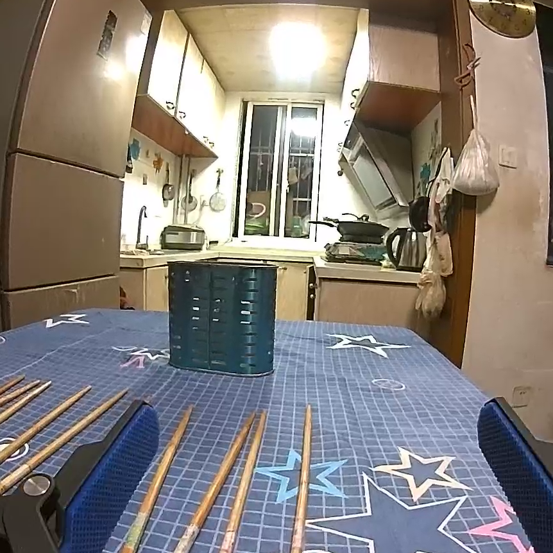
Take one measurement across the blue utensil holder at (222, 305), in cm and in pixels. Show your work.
Real size ≈ 13.9 cm
Edges: (169, 317), (274, 319)
Size in the image = √((274 − 169)² + (319 − 317)²) = 105 px
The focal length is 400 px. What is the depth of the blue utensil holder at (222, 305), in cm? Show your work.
Distance = focal length × real size ÷ size in the image = 400 × 13.9 ÷ 105 = 53.0 cm
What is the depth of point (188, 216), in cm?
351.3
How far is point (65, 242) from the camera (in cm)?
97.7
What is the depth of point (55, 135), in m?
0.859
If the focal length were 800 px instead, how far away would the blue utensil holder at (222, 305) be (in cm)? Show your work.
Distance = focal length × real size ÷ size in the image = 800 × 13.9 ÷ 105 = 105.9 cm
